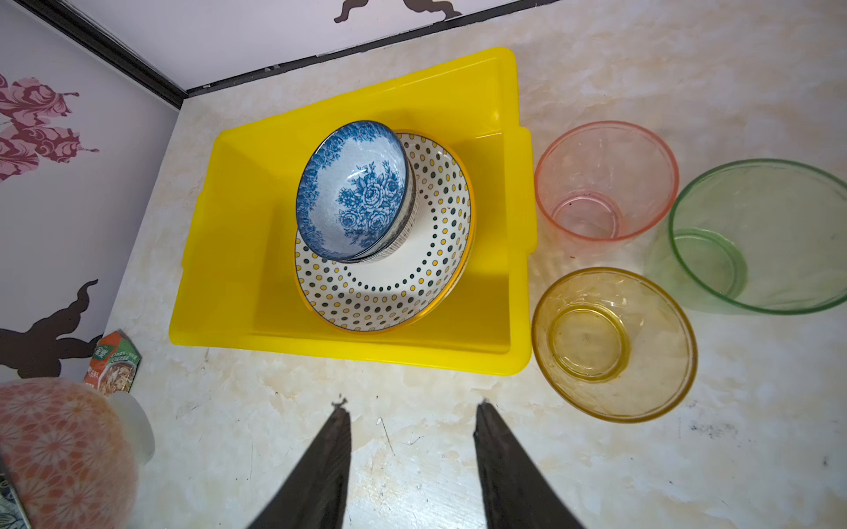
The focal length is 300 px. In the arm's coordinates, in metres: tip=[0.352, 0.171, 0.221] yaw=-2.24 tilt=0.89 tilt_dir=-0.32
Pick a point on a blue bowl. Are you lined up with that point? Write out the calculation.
Blue bowl: at (353, 192)
Where the gripper would land if lowered straight down: (496, 383)
Error right in the image: about -0.114 m
Error up in the image: about 0.174 m
Image right, in the arm's axes = (cos(yaw), sin(yaw)) = (cos(-2.24), sin(-2.24)) = (-0.620, -0.784)
Image up, in the arm's axes = (-sin(yaw), cos(yaw)) = (0.784, -0.620)
Move = error right * image right + error up * image up = -0.114 * (-0.620, -0.784) + 0.174 * (0.784, -0.620) = (0.207, -0.019) m
Goal = tip + move = (0.352, 0.171) + (0.207, -0.019) = (0.559, 0.152) m
Distance to move = sqrt(0.207^2 + (-0.019)^2) = 0.208 m
Lined up (within 0.02 m)? 0.208 >= 0.02, so no
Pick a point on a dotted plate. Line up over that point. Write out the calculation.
Dotted plate: at (389, 293)
Where the gripper would land if lowered straight down: (496, 383)
Error right in the image: about -0.090 m
Error up in the image: about 0.079 m
Image right, in the arm's axes = (cos(yaw), sin(yaw)) = (cos(-2.24), sin(-2.24)) = (-0.620, -0.784)
Image up, in the arm's axes = (-sin(yaw), cos(yaw)) = (0.784, -0.620)
Move = error right * image right + error up * image up = -0.090 * (-0.620, -0.784) + 0.079 * (0.784, -0.620) = (0.118, 0.022) m
Goal = tip + move = (0.352, 0.171) + (0.118, 0.022) = (0.470, 0.193) m
Distance to move = sqrt(0.118^2 + 0.022^2) = 0.120 m
Already lined up (within 0.02 m)? 0.120 >= 0.02, so no
